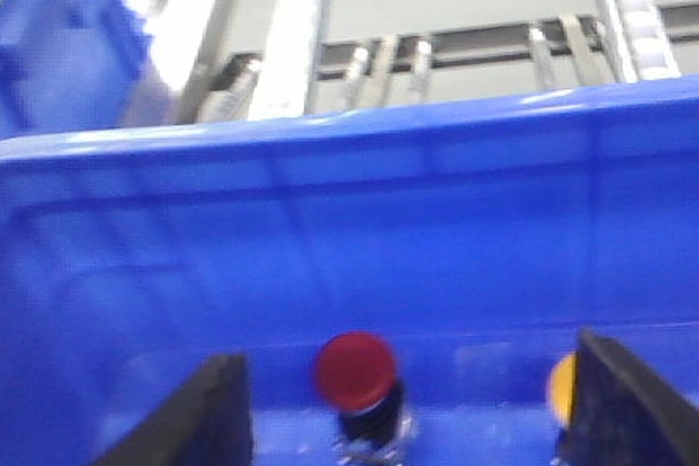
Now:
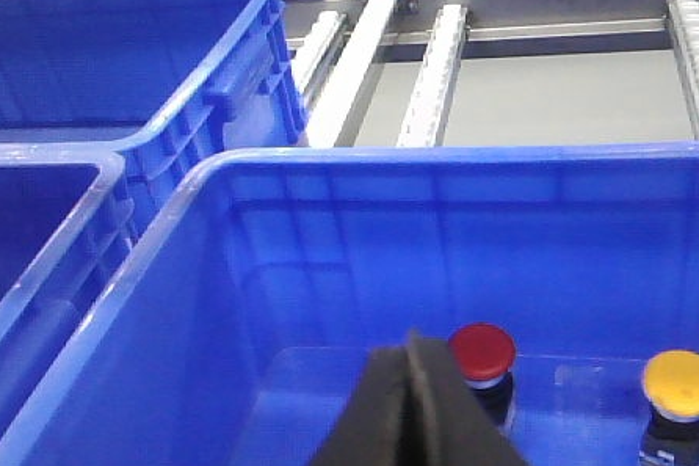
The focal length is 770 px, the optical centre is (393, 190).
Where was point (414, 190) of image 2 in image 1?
[248, 176]
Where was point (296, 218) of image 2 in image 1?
[105, 219]
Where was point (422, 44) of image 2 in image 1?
out of view
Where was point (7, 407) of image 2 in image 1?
out of view
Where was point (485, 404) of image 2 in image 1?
[361, 430]
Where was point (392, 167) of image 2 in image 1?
[213, 151]
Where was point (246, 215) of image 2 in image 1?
[38, 221]
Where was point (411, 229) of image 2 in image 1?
[255, 220]
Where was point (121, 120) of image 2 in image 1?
out of view
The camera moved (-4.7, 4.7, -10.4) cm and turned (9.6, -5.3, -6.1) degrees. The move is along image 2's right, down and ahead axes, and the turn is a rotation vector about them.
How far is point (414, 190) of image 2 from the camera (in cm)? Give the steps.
In image 1: (248, 176)
Lens distortion: small
Without the rotation = (248, 176) rotated by (-9.6, 5.3, 6.1) degrees = (315, 293)
Shift in y = 293 - 190 = 103 px
Pixels from centre = 293 - 190 = 103 px
Depth = (focal length × move down - pixels from centre × move ahead) / shift = (770 × 4.7 - 103 × (-10.4)) / 103 = (3619 - (-1071.2)) / 103 = 4690.2 / 103 = 45.5 cm
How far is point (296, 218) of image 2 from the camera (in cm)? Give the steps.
In image 1: (105, 219)
Lens distortion: small
Without the rotation = (105, 219) rotated by (-9.6, 5.3, 6.1) degrees = (171, 320)
Shift in x = 171 - 296 = -125 px
Pixels from centre = 171 - 393 = -222 px
Depth = (focal length × move right - pixels from centre × move ahead) / shift = (770 × (-4.7) - (-222) × (-10.4)) / (-125) = (-3619 - 2308.8) / (-125) = -5927.8 / (-125) = 47.4 cm
